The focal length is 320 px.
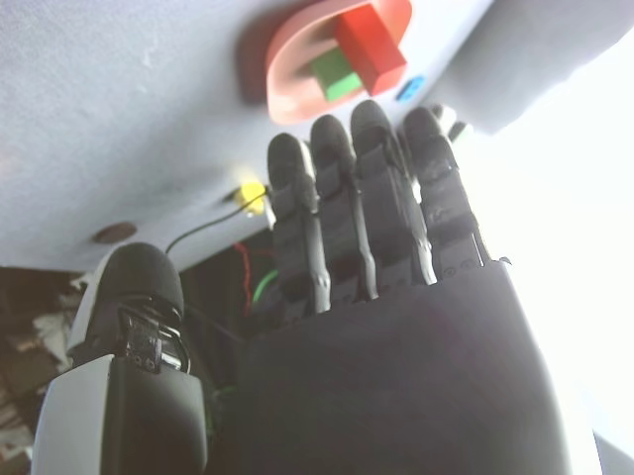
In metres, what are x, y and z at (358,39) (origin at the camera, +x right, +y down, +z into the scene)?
(0.016, -0.178, 0.270)

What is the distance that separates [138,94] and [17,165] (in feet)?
0.34

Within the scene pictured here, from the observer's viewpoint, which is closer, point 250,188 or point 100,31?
point 100,31

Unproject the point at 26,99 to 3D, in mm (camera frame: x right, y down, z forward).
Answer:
(-186, -91, 188)

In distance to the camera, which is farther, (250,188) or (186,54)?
(250,188)

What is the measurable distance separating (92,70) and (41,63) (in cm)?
2.7

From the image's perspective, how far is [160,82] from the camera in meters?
0.23

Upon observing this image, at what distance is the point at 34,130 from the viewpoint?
21.1 cm

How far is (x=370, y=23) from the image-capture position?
0.893 feet

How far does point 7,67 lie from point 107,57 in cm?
5.0

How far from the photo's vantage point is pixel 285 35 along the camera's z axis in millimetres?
231

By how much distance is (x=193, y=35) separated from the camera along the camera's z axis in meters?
0.21

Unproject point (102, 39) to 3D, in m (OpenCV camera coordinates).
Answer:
(-0.134, -0.121, 0.180)

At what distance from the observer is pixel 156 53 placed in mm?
211

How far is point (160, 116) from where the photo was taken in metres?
0.27

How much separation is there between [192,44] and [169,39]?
17 millimetres

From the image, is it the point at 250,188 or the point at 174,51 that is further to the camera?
the point at 250,188

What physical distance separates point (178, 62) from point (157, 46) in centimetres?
2.2

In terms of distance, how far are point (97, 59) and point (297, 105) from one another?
191 millimetres

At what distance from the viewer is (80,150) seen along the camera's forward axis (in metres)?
0.25

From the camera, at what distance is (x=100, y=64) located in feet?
0.64
